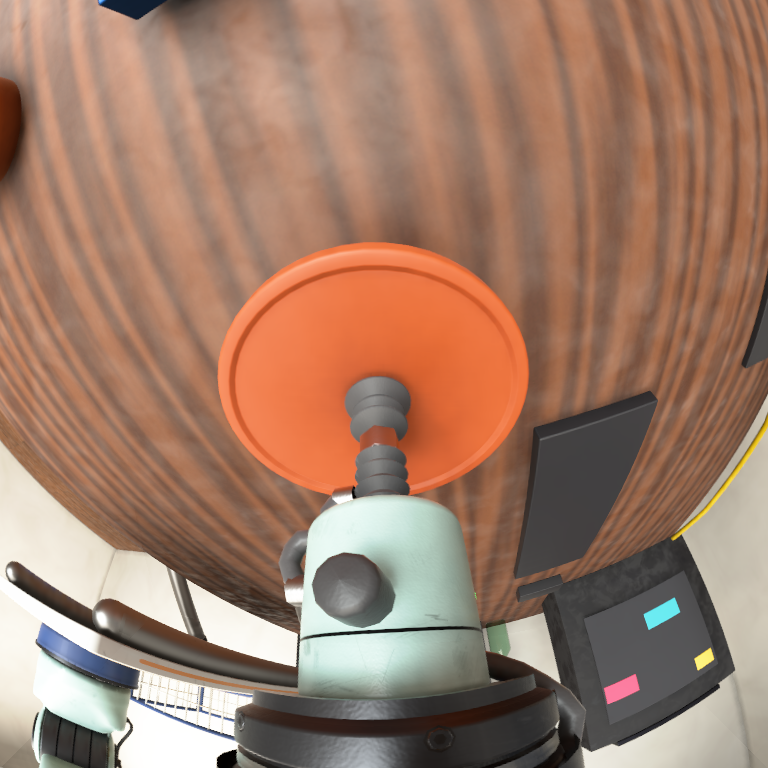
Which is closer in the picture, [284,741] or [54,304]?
[284,741]

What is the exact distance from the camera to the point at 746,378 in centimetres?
28.3

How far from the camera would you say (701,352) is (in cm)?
25.2

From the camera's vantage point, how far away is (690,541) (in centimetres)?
117.0

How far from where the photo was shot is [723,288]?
0.204m

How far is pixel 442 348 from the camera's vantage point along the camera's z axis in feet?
0.372

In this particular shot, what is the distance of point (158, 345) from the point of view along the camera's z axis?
224mm

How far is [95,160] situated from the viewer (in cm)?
12.9

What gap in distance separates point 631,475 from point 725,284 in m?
0.298

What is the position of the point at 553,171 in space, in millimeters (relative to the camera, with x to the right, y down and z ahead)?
(108, -135, 162)

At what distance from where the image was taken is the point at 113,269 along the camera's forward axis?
0.181 meters

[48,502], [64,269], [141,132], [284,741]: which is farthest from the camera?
[48,502]

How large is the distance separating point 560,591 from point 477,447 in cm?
86.0

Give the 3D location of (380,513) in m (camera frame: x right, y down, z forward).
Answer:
(-0.001, 0.027, 0.065)

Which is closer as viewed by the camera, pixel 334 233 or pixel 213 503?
pixel 334 233

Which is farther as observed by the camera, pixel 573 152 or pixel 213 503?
pixel 213 503

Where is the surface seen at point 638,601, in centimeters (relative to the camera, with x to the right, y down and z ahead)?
(66.8, 57.1, 55.3)

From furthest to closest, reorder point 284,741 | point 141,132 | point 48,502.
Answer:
point 48,502 → point 141,132 → point 284,741

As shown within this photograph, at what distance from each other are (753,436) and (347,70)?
5.678 ft

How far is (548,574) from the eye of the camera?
2.002ft

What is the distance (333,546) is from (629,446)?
0.385m

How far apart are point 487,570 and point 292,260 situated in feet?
1.966

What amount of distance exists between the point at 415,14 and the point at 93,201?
24.4cm
